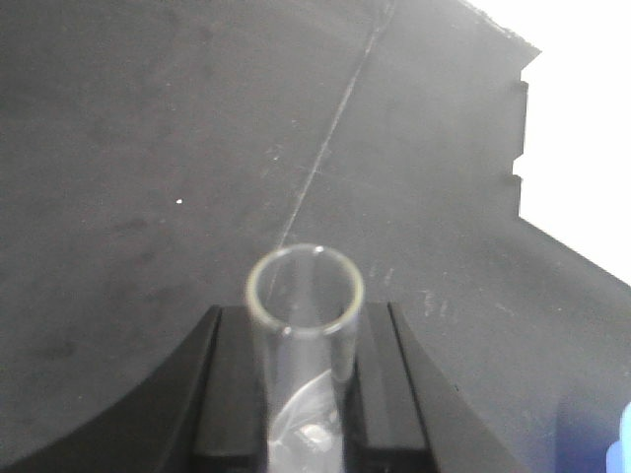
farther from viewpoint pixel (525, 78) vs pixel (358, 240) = Pixel (525, 78)
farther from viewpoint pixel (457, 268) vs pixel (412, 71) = Pixel (412, 71)
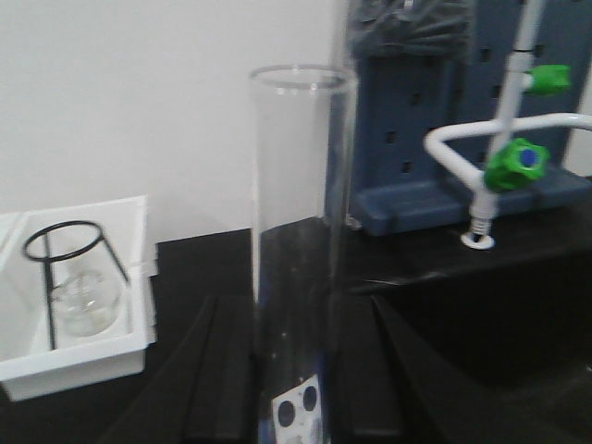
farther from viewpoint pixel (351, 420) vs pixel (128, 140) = Pixel (128, 140)
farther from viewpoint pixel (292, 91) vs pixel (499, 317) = Pixel (499, 317)
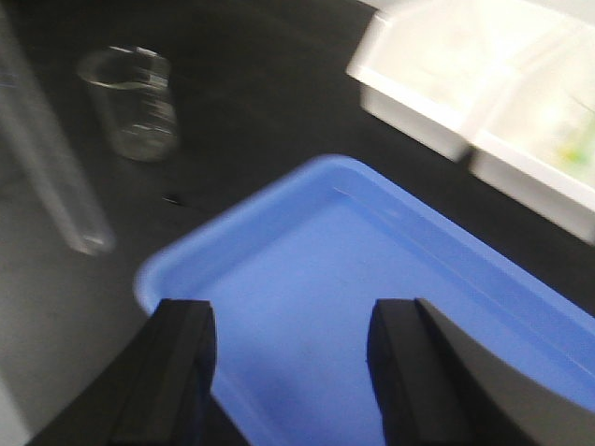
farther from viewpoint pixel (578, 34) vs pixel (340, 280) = Pixel (578, 34)
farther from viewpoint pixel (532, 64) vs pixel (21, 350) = Pixel (532, 64)
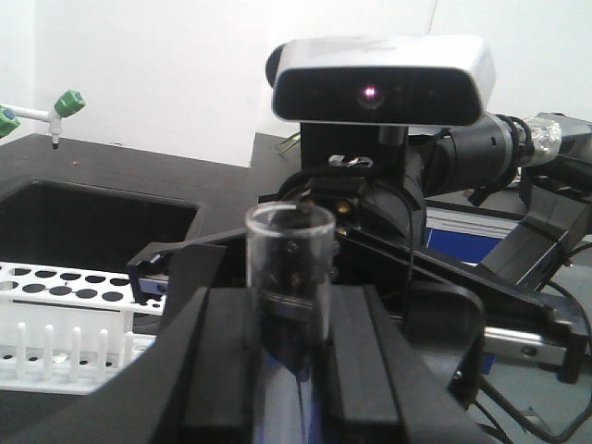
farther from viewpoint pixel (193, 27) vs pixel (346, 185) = Pixel (193, 27)
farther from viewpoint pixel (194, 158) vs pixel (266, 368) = Pixel (194, 158)
